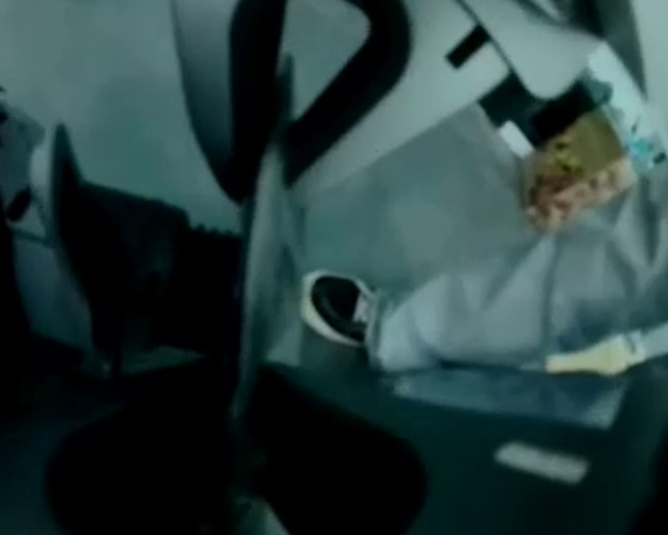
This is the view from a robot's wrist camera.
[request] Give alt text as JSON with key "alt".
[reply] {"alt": "Dim, blurry view of a person's leg in pale trousers and a dark shoe with a white sole, with dark equipment in the foreground"}
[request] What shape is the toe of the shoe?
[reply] The toe of the shoe is rounded.
[request] Say the depth of the spot at pixel (492,282).
[reply] 46.9 cm.
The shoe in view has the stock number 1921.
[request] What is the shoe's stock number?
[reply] The shoe's stock number is 1921.
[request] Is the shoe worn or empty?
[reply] Being worn
